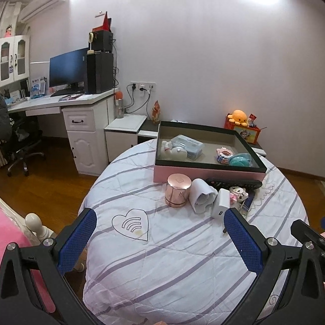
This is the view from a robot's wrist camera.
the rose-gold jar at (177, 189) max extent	6.5 cm
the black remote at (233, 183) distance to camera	31.0 cm
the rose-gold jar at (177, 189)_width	4.2 cm
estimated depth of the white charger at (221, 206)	25.2 cm
